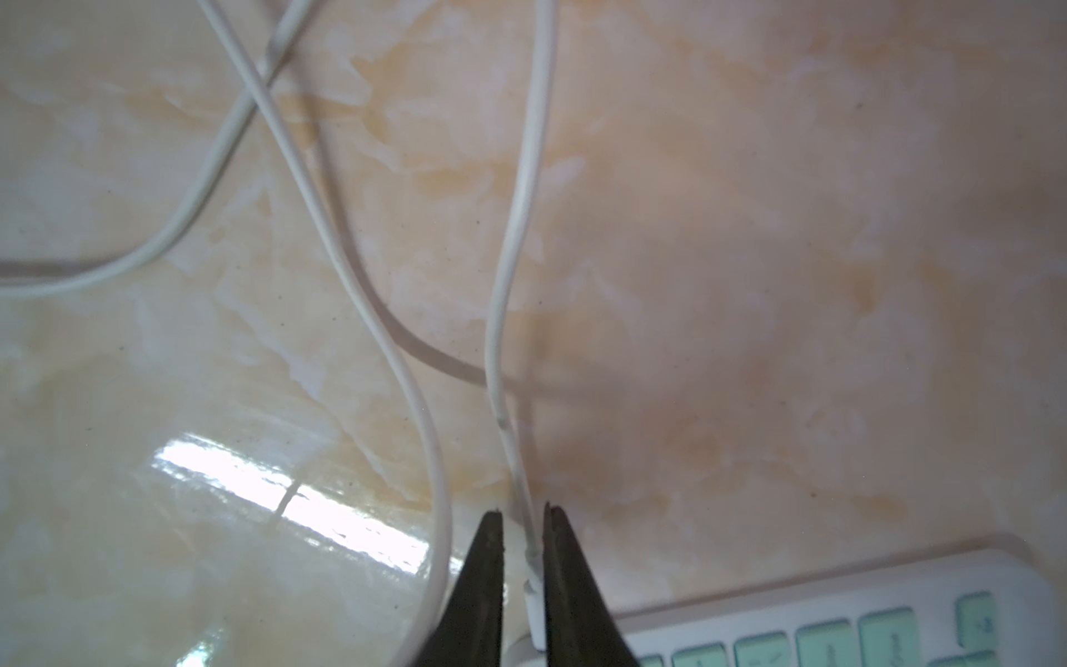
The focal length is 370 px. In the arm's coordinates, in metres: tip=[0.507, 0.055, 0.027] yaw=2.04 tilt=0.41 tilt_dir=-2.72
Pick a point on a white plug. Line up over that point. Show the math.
White plug: at (534, 600)
Going straight down, the gripper lands at: (522, 512)
Error right in the image ~ 0.003 m
Error up in the image ~ -0.024 m
Image right, in the arm's axes = (cos(yaw), sin(yaw)) = (cos(2.04), sin(2.04)) = (-0.452, 0.892)
Image up, in the arm's axes = (-sin(yaw), cos(yaw)) = (-0.892, -0.452)
Move = error right * image right + error up * image up = 0.003 * (-0.452, 0.892) + (-0.024) * (-0.892, -0.452) = (0.020, 0.014) m
Target = tip + move = (0.507, 0.055) + (0.020, 0.014) = (0.527, 0.069) m
Distance to move = sqrt(0.020**2 + 0.014**2) = 0.024 m
Lined up before moving (within 0.02 m)? 0.024 >= 0.02, so no
